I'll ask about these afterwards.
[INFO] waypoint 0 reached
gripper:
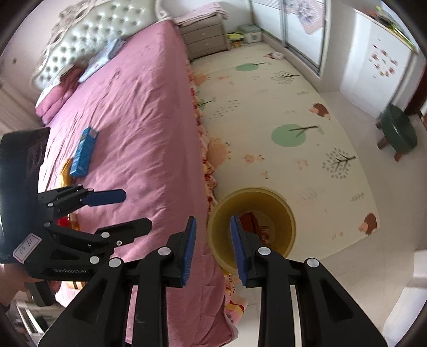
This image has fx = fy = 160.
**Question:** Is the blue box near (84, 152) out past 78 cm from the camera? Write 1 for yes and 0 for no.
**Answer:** 0

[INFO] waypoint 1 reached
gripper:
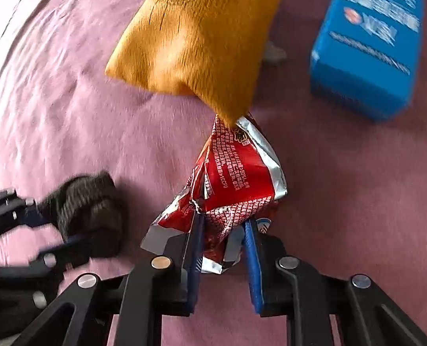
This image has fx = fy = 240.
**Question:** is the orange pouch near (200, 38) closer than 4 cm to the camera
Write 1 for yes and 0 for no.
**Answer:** 0

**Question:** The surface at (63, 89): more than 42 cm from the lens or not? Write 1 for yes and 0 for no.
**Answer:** 0

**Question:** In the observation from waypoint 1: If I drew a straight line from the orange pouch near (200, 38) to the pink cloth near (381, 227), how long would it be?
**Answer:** 13.8 cm

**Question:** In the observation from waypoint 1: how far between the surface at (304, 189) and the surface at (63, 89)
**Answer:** 24.0 cm

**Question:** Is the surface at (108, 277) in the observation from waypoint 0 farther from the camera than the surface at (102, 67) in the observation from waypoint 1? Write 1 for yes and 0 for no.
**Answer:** 0

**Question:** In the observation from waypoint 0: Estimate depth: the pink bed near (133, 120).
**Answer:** 41.9 cm

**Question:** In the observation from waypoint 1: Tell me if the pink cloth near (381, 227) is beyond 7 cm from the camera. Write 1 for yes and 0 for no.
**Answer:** 1

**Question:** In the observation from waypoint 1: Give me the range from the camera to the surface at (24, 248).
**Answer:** 24.6 cm

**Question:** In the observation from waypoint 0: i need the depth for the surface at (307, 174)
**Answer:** 72.7 cm

